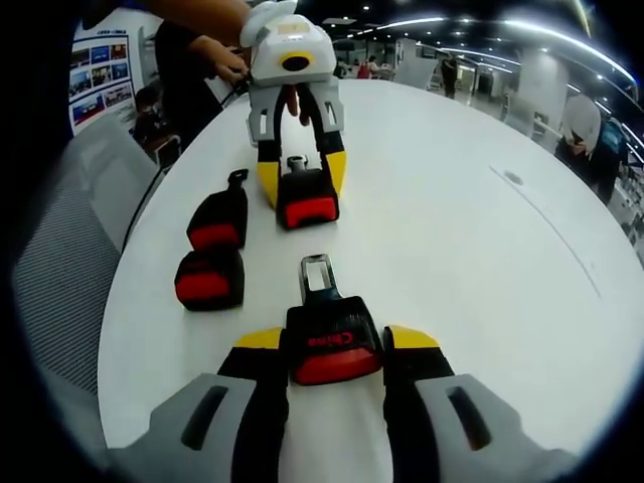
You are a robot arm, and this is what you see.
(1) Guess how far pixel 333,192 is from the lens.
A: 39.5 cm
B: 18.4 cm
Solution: B
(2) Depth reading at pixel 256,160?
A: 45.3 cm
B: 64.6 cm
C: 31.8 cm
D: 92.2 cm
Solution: C
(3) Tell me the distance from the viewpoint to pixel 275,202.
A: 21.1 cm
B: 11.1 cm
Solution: A
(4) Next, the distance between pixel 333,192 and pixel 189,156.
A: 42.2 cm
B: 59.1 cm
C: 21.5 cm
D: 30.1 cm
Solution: A
